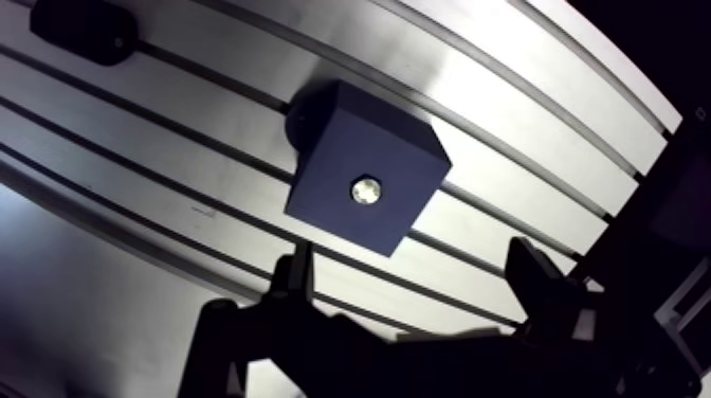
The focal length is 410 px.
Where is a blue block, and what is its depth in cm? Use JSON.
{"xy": [359, 139], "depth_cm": 22.0}
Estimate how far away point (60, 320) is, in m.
0.399
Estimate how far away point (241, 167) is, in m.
0.309
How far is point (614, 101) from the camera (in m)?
0.267
